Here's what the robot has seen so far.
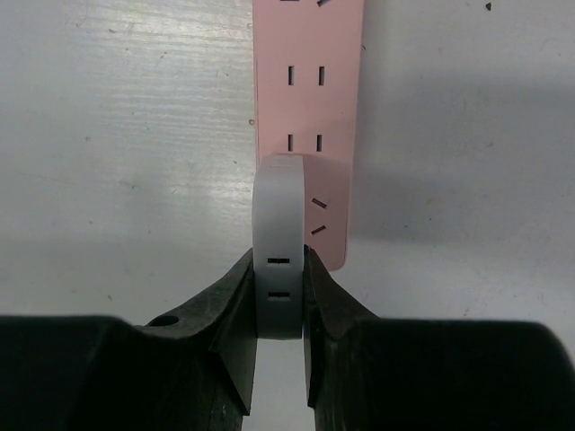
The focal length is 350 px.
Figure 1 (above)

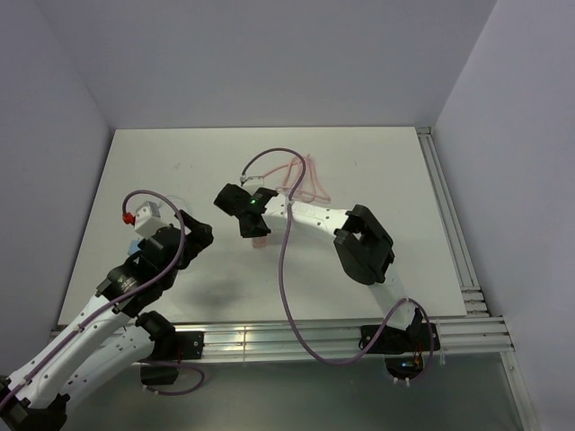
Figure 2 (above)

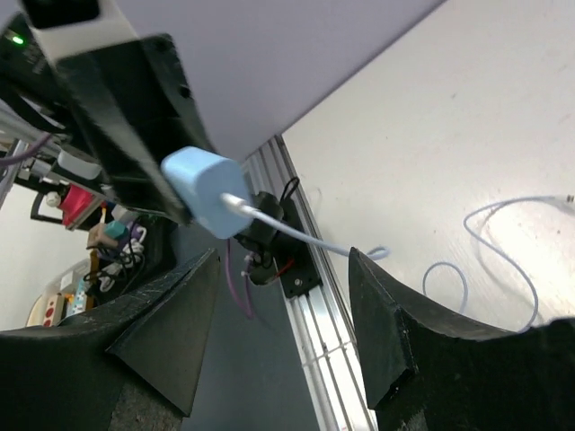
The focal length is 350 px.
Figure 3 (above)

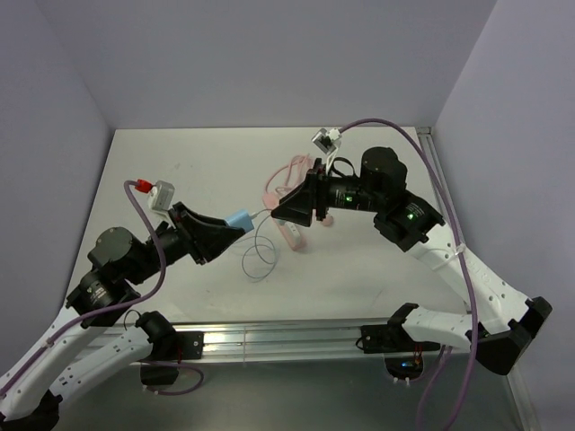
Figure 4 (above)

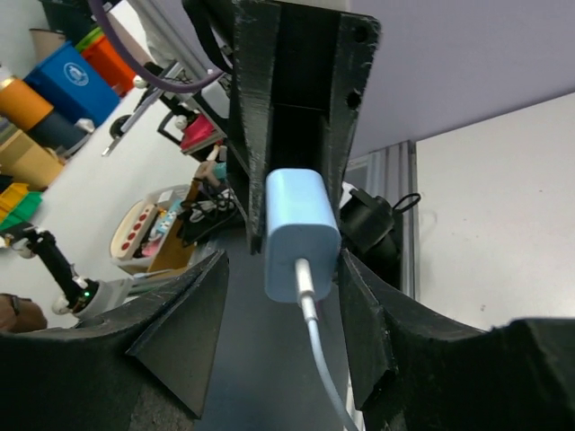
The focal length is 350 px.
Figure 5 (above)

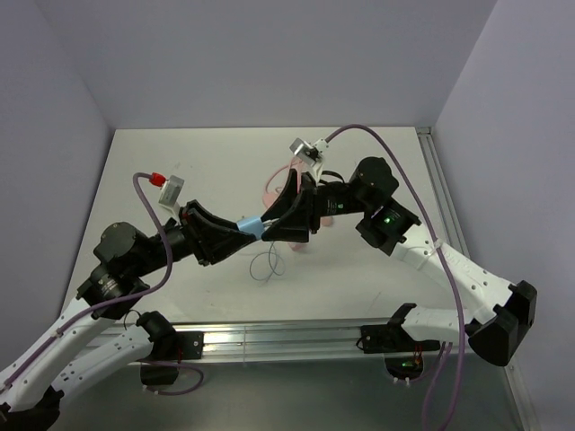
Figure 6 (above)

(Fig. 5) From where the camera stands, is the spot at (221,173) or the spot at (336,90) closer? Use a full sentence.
Depth-wise, of the spot at (221,173) and the spot at (336,90), the nearer is the spot at (336,90).
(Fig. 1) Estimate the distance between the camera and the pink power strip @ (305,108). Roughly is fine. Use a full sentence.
Along the camera's viewing axis, the pink power strip @ (305,108) is 0.15 meters out.
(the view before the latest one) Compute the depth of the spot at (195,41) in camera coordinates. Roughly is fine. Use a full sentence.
The spot at (195,41) appears at a camera distance of 0.65 meters.
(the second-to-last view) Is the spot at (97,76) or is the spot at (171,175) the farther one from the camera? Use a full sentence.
Between the spot at (97,76) and the spot at (171,175), the one lying at greater depth is the spot at (97,76).
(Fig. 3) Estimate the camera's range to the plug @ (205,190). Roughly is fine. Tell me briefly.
Measured from the camera, the plug @ (205,190) is 0.18 meters away.
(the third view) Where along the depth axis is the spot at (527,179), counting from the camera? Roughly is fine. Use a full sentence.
In camera coordinates, the spot at (527,179) has a depth of 0.46 meters.
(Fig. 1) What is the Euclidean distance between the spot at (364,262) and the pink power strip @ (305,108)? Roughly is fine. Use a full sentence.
In the real scene, the spot at (364,262) and the pink power strip @ (305,108) are separated by 0.10 meters, point to point.
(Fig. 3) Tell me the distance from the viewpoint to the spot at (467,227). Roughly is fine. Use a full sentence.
By my estimate, the spot at (467,227) is 0.48 meters from the camera.
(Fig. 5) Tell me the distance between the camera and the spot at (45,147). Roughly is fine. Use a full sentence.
The distance from the camera to the spot at (45,147) is 2.21 meters.
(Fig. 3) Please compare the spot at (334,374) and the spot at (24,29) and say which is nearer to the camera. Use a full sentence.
Of the spot at (334,374) and the spot at (24,29), the shallower in depth is the spot at (24,29).
